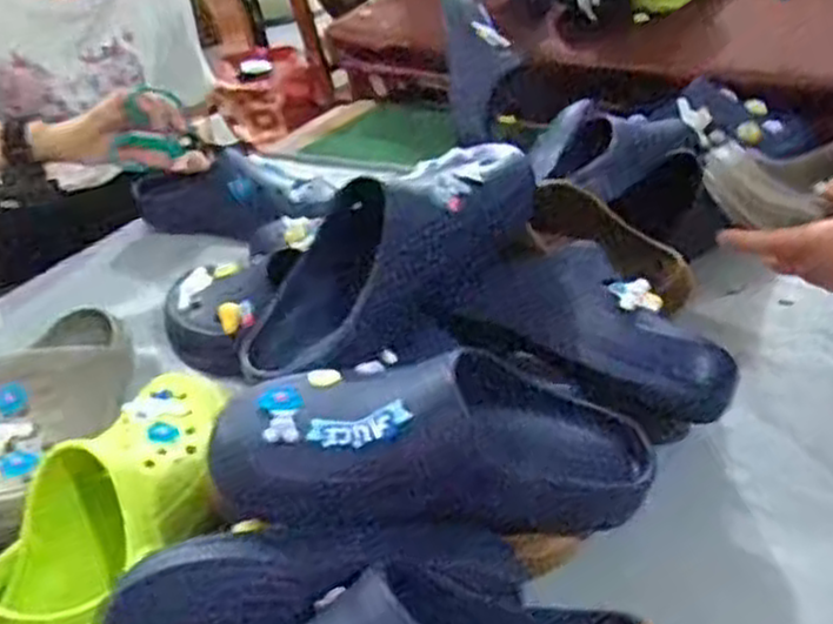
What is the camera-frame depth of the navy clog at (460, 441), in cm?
59.5
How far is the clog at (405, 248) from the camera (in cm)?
72.6
